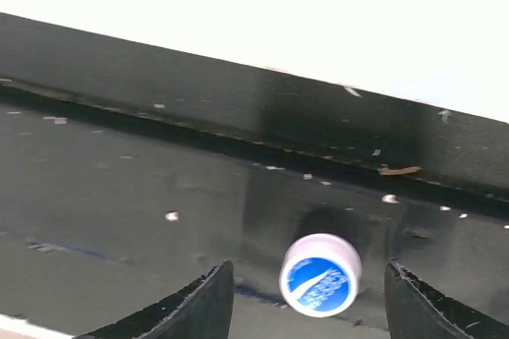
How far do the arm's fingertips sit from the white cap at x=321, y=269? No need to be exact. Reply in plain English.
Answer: The white cap at x=321, y=269 is located 1cm from the end effector's fingertips.
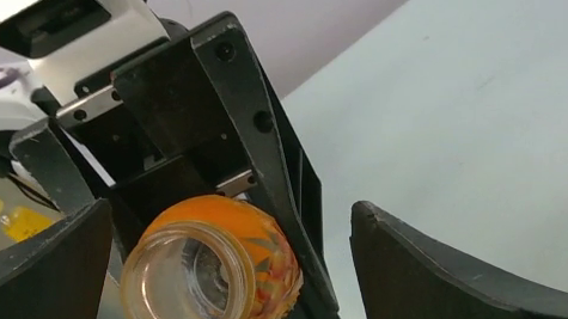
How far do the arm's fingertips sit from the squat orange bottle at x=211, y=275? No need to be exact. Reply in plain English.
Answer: The squat orange bottle at x=211, y=275 is located 3cm from the end effector's fingertips.
